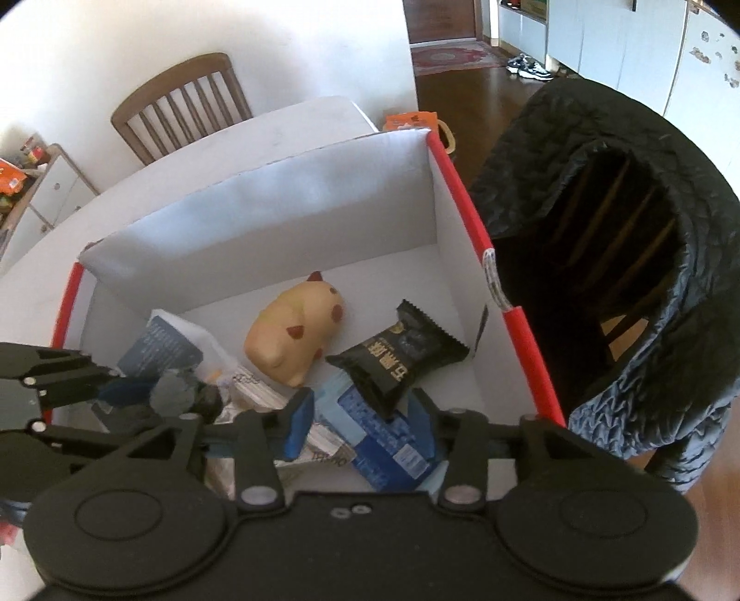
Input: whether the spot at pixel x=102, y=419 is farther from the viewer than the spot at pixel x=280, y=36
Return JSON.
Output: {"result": false}
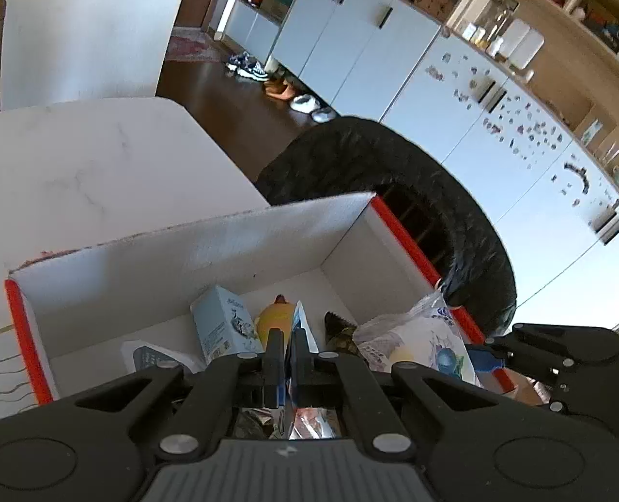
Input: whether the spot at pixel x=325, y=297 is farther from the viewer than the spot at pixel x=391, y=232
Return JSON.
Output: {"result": true}
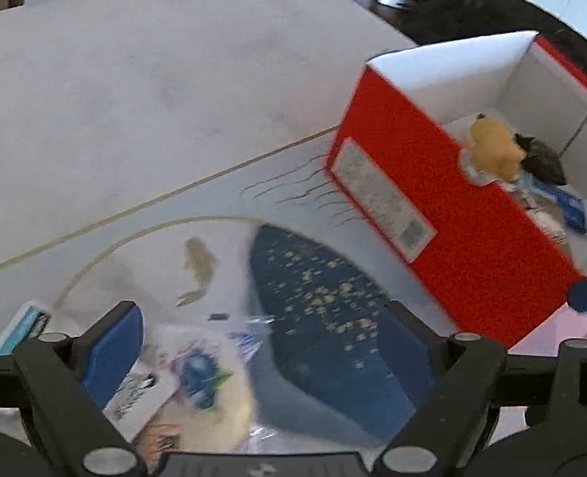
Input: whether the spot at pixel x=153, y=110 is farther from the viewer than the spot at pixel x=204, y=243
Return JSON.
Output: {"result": true}
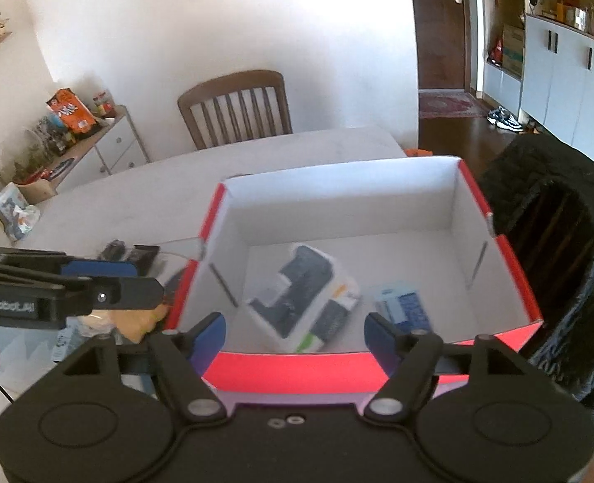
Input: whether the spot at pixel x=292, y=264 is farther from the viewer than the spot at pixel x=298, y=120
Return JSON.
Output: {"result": false}
